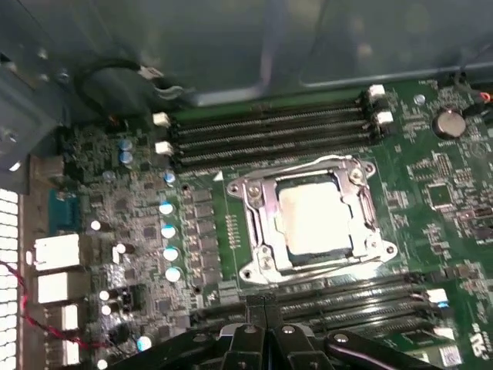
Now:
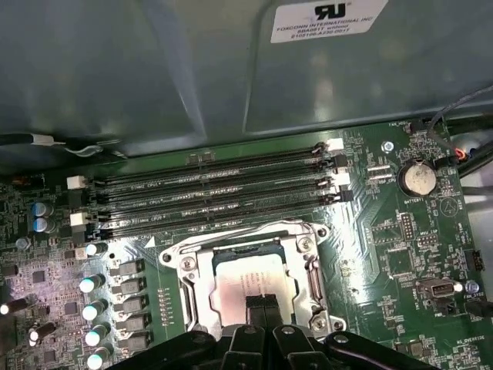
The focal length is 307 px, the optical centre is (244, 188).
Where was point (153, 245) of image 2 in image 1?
[221, 178]
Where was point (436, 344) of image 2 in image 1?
[481, 268]
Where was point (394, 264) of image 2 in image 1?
[435, 197]
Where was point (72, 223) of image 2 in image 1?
[159, 151]
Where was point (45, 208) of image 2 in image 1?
[130, 144]
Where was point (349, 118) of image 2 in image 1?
[385, 74]
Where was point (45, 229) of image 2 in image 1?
[130, 161]
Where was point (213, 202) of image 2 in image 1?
[273, 142]
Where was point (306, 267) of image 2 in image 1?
[357, 195]
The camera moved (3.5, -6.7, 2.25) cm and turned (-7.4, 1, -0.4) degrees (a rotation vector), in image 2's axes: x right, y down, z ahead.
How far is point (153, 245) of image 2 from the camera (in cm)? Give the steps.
In image 1: (221, 178)
Lens distortion: small
Without the rotation = (221, 178) rotated by (7.4, -1, 0.4) degrees = (215, 138)
Shift in y = 138 - 245 = -107 px
Pixels from centre = 138 - 188 = -50 px
Depth = (focal length × move down - pixels from centre × move ahead) / shift = (307 × (-6.7) - (-50) × 2.25) / (-107) = (-2056.9 - (-112.5)) / (-107) = -1944.4 / (-107) = 18.2 cm
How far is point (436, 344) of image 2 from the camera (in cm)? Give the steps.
In image 1: (481, 268)
Lens distortion: small
Without the rotation = (481, 268) rotated by (7.4, -1, 0.4) degrees = (466, 228)
Shift in y = 228 - 344 = -116 px
Pixels from centre = 228 - 188 = 40 px
Depth = (focal length × move down - pixels from centre × move ahead) / shift = (307 × (-6.7) - 40 × 2.25) / (-116) = (-2056.9 - 90) / (-116) = -2146.9 / (-116) = 18.5 cm
